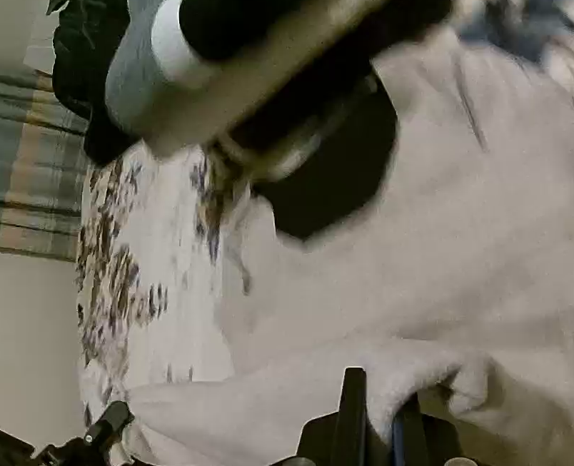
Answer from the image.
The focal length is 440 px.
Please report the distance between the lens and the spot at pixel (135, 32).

339 mm from the camera.

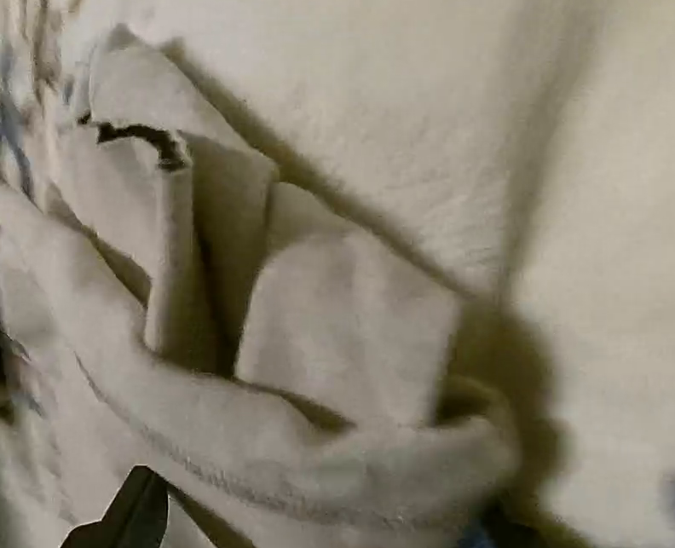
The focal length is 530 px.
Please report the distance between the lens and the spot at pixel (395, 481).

82 mm from the camera.

